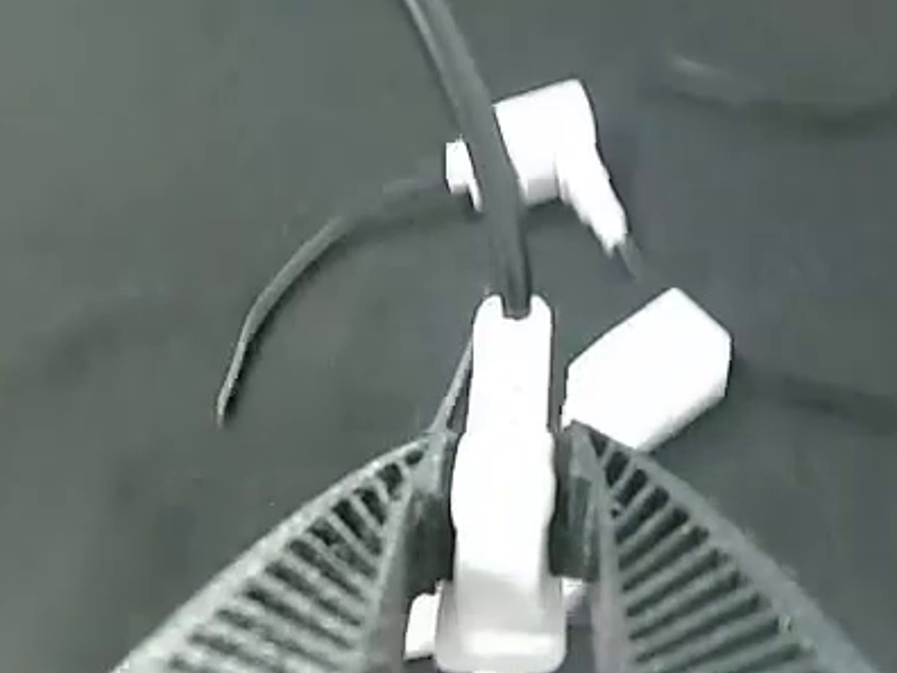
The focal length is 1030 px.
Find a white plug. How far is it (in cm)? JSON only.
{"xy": [646, 379], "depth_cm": 32.7}
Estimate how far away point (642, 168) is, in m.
0.387
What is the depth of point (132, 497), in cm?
33.3
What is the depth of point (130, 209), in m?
0.400
